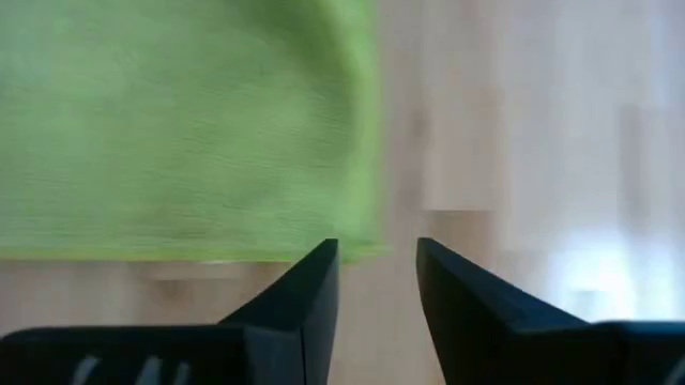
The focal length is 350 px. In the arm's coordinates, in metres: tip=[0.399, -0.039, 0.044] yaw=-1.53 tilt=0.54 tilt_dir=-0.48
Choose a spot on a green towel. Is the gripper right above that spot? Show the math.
Green towel: at (191, 133)
Going straight down, the gripper lands at: (337, 245)
Offset right in the picture ≈ -0.064 m
Offset up in the picture ≈ 0.048 m
Picture right, in the arm's axes = (cos(yaw), sin(yaw)) = (cos(-1.53), sin(-1.53)) = (0.041, -0.999)
Picture up, in the arm's axes = (-sin(yaw), cos(yaw)) = (0.999, 0.041)
Move = offset right · picture right + offset up · picture up = -0.064 · (0.041, -0.999) + 0.048 · (0.999, 0.041) = (0.045, 0.066) m
New position = tip + move = (0.399, -0.039) + (0.045, 0.066) = (0.444, 0.027) m
Distance to move = √(0.045² + 0.066²) = 0.080 m
Lined up (within 0.02 m)? 0.080 ≥ 0.02, so no
